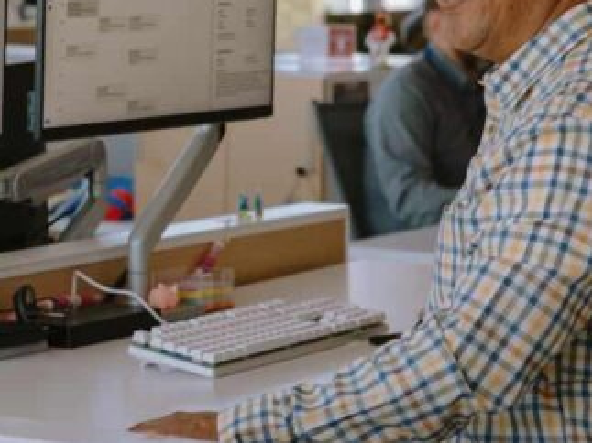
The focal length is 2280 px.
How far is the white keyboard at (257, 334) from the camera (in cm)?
294.1
